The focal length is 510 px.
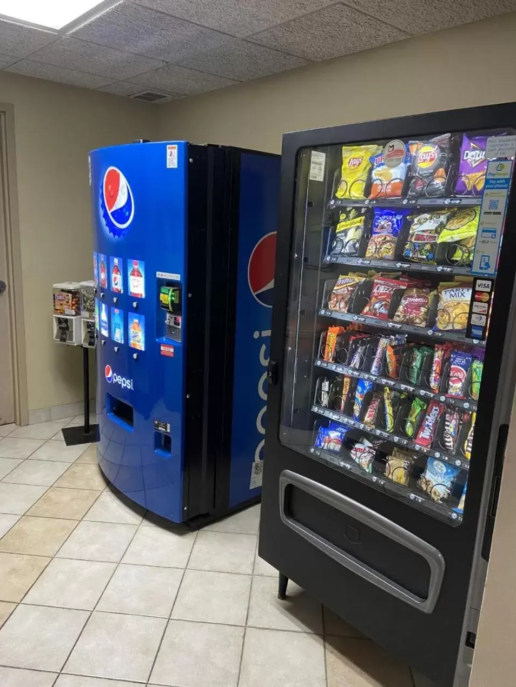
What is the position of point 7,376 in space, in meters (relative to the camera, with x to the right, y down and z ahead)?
(-1.89, 0.25, 3.87)

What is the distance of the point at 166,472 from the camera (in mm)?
2638

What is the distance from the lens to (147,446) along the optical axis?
2.72 meters

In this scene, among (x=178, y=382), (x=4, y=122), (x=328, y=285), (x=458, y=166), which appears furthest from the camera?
(x=4, y=122)

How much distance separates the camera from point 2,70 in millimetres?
3354

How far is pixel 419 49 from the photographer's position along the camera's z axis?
7.92ft

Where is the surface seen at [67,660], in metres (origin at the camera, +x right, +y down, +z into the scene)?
(-0.70, 1.17, 1.89)

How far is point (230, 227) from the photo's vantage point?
8.16ft

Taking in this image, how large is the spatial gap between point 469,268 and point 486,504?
0.69 metres

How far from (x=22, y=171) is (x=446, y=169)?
304 cm

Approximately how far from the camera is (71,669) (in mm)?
1849

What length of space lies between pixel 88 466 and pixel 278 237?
2.21 m

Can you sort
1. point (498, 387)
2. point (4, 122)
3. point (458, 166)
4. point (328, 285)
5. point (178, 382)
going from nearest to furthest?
point (498, 387), point (458, 166), point (328, 285), point (178, 382), point (4, 122)

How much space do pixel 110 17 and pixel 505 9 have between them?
1663 mm

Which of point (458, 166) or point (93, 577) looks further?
point (93, 577)

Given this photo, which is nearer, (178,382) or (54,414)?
(178,382)

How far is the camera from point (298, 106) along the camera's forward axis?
301 cm

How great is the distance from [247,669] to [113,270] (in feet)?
6.40

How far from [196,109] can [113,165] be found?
1.41 metres

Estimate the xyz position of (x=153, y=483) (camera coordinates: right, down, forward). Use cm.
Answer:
(-55, 74, 271)

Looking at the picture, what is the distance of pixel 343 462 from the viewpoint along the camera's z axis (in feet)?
6.20

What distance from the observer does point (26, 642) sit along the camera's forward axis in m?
1.96

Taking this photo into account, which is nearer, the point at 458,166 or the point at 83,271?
the point at 458,166
